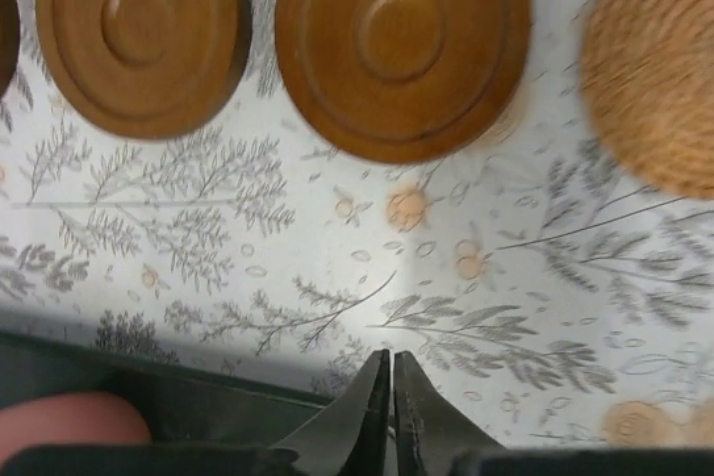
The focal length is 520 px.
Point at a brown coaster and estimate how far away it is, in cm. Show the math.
Location: (403, 67)
Endpoints: (282, 69), (522, 69)
Size in pixels = 522 - 282 = 240 px
True size: about 10.3 cm
Depth = focal length * true size / size in pixels = 520 * 10.3 / 240 = 22.3 cm
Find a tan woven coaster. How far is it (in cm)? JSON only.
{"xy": [694, 62], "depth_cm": 19.4}
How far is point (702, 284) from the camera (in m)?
0.21
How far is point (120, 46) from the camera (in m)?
0.24
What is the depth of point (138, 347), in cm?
28.4
